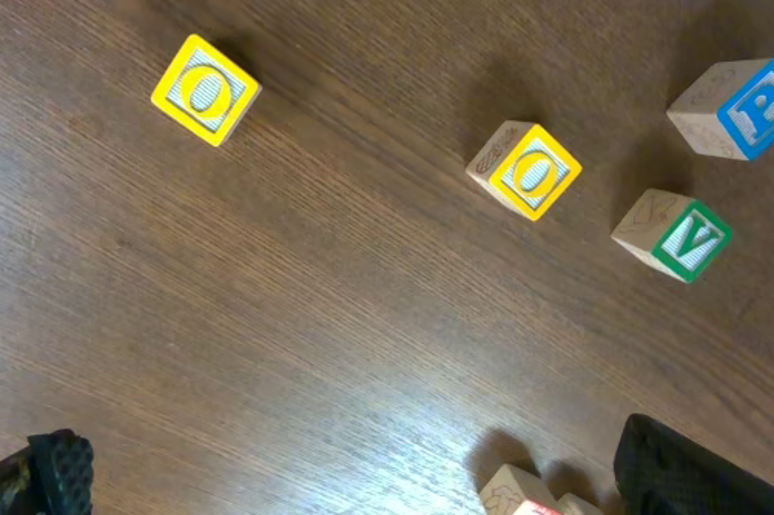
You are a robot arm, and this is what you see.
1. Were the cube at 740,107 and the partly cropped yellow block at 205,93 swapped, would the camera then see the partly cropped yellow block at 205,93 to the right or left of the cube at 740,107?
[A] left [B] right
B
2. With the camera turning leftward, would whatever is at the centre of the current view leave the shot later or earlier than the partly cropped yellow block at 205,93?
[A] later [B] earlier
B
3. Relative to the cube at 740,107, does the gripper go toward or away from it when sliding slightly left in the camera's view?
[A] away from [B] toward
A
